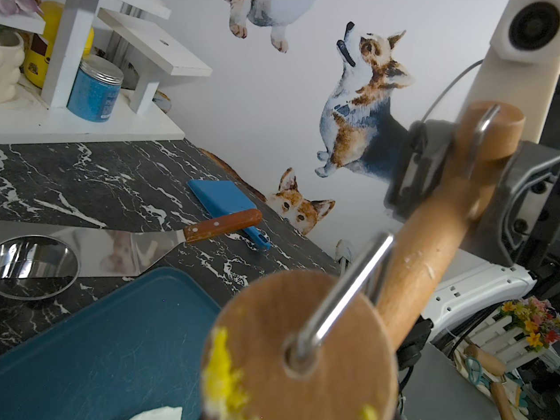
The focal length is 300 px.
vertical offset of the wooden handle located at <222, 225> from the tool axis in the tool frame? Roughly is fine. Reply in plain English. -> Go 176 millimeters down.
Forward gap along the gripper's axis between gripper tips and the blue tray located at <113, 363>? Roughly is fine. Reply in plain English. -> Looks like 128 millimeters.
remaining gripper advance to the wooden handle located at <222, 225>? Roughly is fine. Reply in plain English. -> Approximately 382 millimeters.
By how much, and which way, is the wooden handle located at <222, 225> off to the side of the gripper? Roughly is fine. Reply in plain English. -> It comes to 140 millimeters left.
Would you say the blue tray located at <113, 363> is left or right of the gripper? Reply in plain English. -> Going by the photo, left.
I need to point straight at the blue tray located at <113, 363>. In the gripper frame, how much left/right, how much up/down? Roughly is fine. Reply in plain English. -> Move 183 millimeters left and 170 millimeters down.
